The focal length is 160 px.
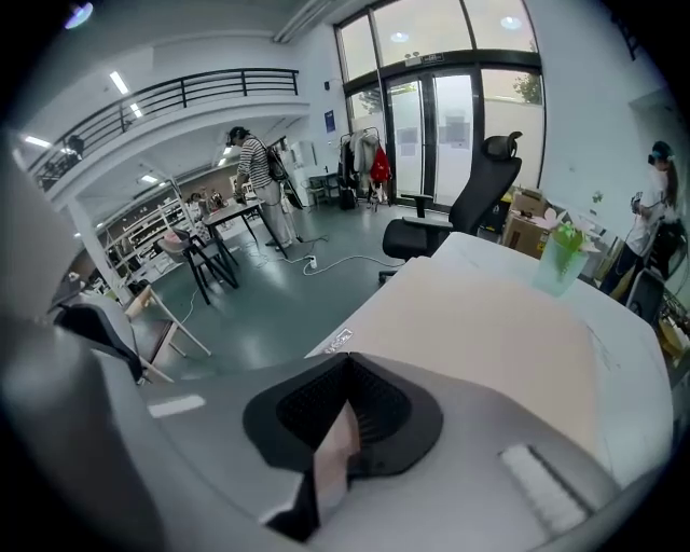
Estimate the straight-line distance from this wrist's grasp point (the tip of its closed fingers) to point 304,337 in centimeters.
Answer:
105.4

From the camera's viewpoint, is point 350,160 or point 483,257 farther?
point 350,160

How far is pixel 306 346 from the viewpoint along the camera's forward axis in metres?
0.989

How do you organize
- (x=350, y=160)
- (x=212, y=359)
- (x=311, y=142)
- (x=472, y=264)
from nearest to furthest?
1. (x=472, y=264)
2. (x=212, y=359)
3. (x=350, y=160)
4. (x=311, y=142)

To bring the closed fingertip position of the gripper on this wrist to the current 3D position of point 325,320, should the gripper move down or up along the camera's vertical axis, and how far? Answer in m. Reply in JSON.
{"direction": "down", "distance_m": 0.297}

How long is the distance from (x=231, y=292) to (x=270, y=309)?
2.087 ft

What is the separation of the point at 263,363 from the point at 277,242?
4.190 ft

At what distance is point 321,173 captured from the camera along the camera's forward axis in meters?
3.658

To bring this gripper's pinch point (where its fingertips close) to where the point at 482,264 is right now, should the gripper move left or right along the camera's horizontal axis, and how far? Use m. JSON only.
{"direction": "right", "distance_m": 0.267}

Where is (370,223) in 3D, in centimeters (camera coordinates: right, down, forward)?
(32.9, -73.6, 237.8)

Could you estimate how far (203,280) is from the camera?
1.615 m

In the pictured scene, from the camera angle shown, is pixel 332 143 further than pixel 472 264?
Yes

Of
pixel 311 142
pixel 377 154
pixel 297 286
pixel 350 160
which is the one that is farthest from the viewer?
pixel 311 142

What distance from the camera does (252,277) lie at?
1.666 metres

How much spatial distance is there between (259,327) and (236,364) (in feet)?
1.076

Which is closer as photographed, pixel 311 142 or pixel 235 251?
pixel 235 251

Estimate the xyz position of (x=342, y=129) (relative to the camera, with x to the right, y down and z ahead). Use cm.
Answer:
(-13.0, -294.6, 271.0)

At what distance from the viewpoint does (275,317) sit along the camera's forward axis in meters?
1.199

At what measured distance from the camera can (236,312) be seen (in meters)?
1.273

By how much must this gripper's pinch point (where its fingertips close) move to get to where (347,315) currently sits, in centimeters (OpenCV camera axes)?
(0.1, 26.0, 104.6)

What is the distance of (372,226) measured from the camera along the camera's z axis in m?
2.274

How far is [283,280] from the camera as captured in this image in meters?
1.559

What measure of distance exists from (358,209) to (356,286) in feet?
6.922

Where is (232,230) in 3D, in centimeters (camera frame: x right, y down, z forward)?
(-277.4, -100.8, 332.0)

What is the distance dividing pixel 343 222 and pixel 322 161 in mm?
2163

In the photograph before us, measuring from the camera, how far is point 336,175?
3.281 meters

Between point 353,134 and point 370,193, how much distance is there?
47.46 inches
